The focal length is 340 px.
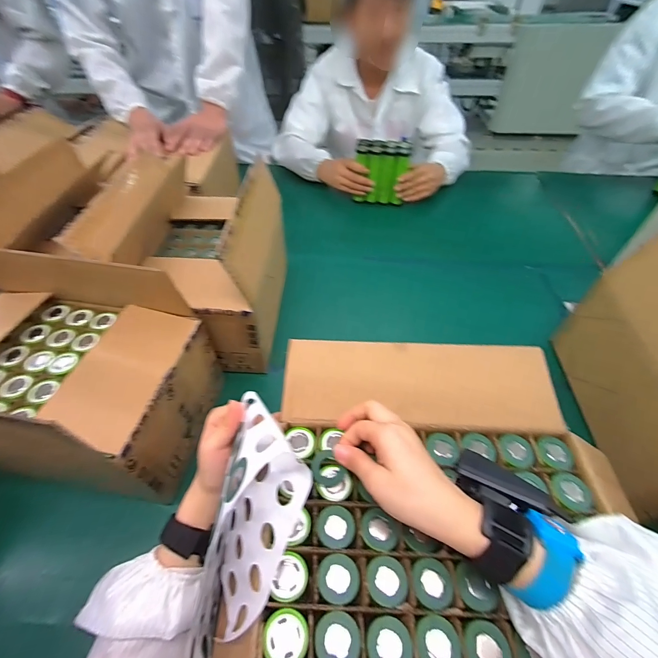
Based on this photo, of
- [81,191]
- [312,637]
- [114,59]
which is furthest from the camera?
[114,59]

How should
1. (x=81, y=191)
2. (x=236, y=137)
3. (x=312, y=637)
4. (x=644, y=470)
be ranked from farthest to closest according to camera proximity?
(x=236, y=137) > (x=81, y=191) > (x=644, y=470) > (x=312, y=637)

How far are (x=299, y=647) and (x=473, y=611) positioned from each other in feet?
0.44

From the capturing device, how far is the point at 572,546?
0.24 metres

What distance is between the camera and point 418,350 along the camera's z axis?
1.284 ft

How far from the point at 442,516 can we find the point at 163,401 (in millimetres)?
309

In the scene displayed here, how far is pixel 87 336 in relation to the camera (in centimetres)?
43.5

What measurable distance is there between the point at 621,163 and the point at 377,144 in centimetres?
82.9

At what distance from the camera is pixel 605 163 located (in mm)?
1068

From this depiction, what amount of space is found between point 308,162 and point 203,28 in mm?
376

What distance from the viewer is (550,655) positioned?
223 mm

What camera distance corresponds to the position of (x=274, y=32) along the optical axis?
1.31 metres

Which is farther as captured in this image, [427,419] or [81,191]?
[81,191]

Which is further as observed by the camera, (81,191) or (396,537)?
(81,191)

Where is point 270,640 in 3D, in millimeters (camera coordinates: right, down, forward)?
(-42, 226, 250)

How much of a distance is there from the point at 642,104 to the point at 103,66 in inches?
54.30

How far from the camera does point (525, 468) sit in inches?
13.06

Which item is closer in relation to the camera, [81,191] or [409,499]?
[409,499]

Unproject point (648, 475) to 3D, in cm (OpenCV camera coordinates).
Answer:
(38.6, 17.7, 41.2)

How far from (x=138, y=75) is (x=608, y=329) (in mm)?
1196

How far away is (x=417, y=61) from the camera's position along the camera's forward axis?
98.5 cm

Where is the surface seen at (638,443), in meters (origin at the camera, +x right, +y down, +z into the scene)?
(0.390, 0.144, 0.429)

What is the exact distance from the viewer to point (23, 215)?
49.7 centimetres
